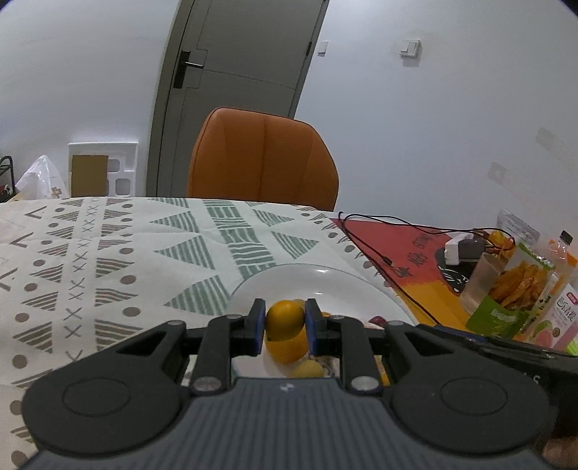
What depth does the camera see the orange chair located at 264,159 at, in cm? Roughly 76.2 cm.
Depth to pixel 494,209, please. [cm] Pixel 494,209 sits about 61.6 cm away.
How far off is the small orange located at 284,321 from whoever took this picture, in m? About 0.130 m from the camera.
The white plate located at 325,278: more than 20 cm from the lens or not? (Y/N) Y
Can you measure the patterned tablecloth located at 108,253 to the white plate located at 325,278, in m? Close to 0.265 m.
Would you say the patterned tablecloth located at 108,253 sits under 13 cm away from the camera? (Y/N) N
